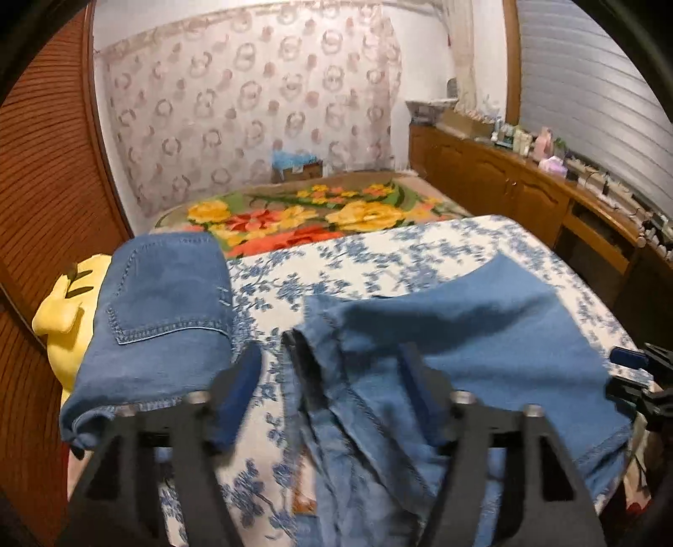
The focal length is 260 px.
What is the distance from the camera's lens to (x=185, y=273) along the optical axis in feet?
0.806

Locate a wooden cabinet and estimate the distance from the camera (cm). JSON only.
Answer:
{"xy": [505, 185], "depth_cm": 115.6}

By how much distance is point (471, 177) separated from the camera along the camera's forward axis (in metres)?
1.396

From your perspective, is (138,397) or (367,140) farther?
(367,140)

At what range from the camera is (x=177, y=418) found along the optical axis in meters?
0.063

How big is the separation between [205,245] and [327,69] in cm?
186.1

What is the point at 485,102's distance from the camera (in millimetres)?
1310

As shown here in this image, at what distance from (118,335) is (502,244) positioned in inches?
20.67

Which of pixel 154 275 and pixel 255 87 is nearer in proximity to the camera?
pixel 154 275

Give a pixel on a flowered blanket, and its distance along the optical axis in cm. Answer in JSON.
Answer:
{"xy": [320, 215], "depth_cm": 98.7}

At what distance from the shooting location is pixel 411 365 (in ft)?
0.310

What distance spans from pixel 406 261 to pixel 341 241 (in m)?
0.096

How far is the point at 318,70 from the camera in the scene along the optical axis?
4.562 feet

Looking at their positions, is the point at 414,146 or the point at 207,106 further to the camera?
the point at 414,146

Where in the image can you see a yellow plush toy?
(67, 312)

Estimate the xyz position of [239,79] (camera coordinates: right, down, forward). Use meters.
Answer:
(-0.615, -1.401, 1.301)

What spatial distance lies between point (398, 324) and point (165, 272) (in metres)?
0.237

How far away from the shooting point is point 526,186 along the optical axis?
1.013 meters

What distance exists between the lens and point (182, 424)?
0.061 m

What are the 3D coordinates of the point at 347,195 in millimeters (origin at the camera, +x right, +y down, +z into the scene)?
(85, -399, 1144)
